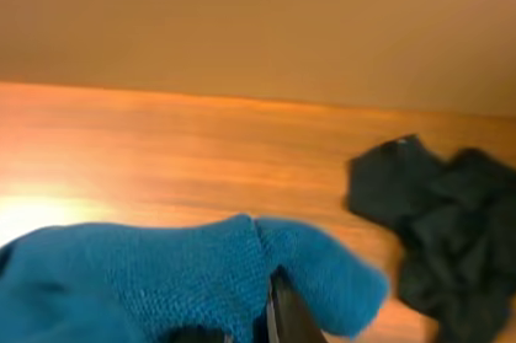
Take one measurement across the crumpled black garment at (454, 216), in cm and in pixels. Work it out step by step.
Actual size ≈ 28.8 cm
Endpoints: (408, 136), (510, 311)
Size in the image = √((510 - 408)² + (311 - 136)²) = 203 px
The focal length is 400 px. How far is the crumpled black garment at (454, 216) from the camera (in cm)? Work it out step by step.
Depth = focal length × actual size / size in the image = 400 × 28.8 / 203 = 56.7 cm
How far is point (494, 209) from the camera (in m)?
0.546
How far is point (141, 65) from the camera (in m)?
0.715
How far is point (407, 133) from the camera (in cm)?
70.3
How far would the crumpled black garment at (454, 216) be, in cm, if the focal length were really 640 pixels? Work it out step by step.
Depth = focal length × actual size / size in the image = 640 × 28.8 / 203 = 90.8 cm
